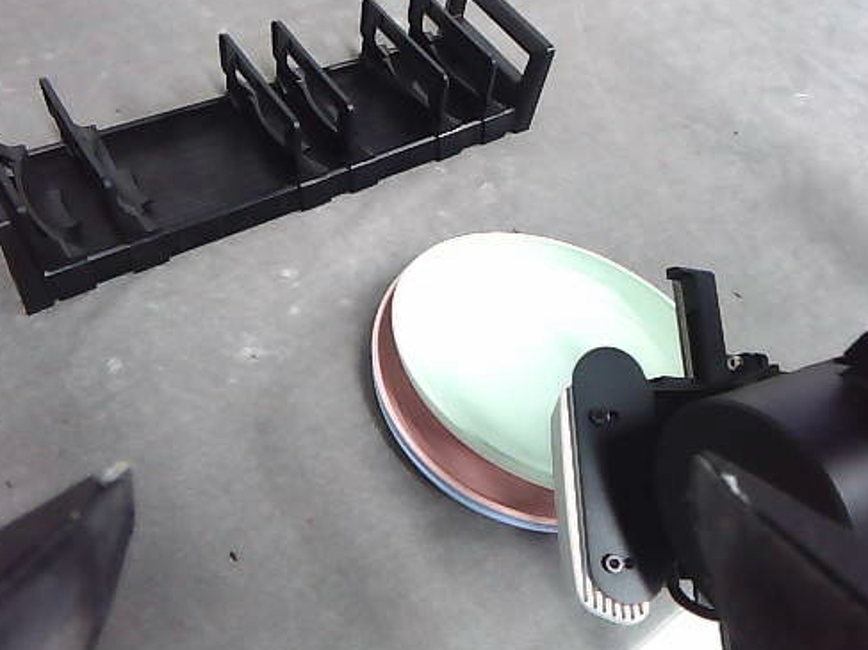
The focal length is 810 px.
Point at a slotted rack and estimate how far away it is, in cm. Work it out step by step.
Position in the image: (239, 148)
Opposite edges: (226, 33), (293, 211)
Size in the image = √((293 − 226)² + (211 − 33)²) = 190 px
Real size ≈ 13.2 cm
Depth = focal length × real size ÷ size in the image = 810 × 13.2 ÷ 190 = 56.3 cm
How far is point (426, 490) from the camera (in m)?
0.457
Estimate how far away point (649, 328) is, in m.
0.522
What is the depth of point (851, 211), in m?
0.667
